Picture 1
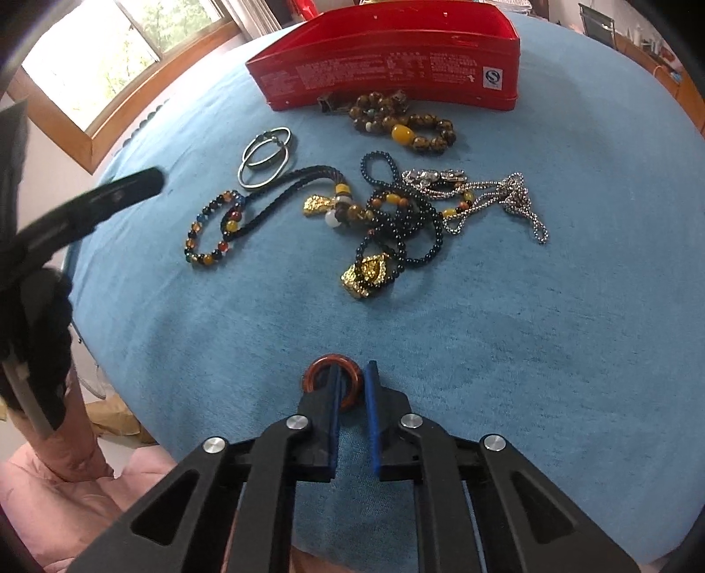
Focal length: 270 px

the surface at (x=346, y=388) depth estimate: 12.3 cm
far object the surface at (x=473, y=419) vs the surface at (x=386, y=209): the surface at (x=386, y=209)
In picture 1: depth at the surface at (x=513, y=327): 11.3 cm
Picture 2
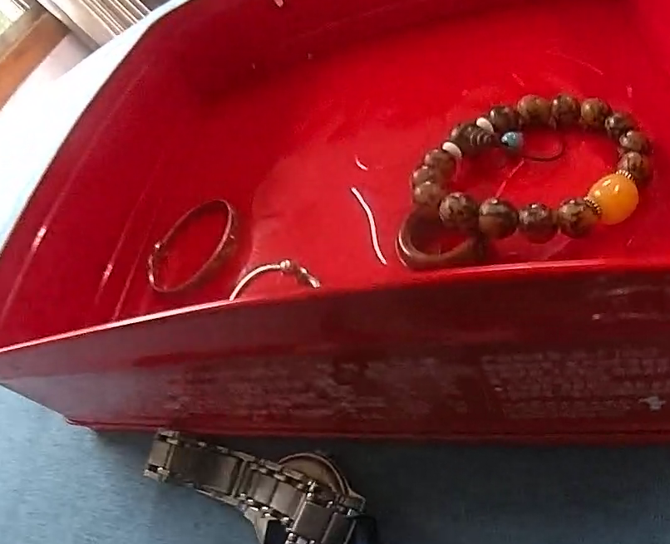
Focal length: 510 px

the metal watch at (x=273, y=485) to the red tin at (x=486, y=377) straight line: 7.0 cm
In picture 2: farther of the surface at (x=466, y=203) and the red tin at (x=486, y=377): the surface at (x=466, y=203)
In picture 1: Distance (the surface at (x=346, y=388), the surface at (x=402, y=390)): 2.6 cm
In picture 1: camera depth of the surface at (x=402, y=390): 12.0 cm
